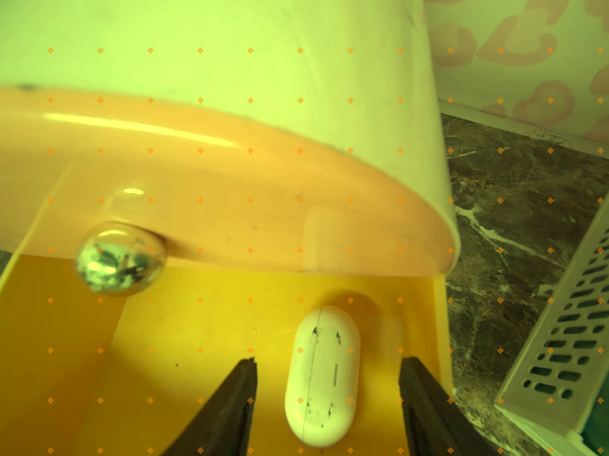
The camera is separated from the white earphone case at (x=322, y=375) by 14 cm.
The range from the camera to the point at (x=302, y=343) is 15 cm.
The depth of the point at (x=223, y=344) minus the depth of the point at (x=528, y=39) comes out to -7 cm.
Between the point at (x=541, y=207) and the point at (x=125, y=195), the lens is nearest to the point at (x=125, y=195).
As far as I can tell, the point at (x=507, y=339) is 23 cm from the camera.
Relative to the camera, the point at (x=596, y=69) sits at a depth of 24 cm.
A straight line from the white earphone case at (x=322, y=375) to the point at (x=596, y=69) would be 39 cm long.
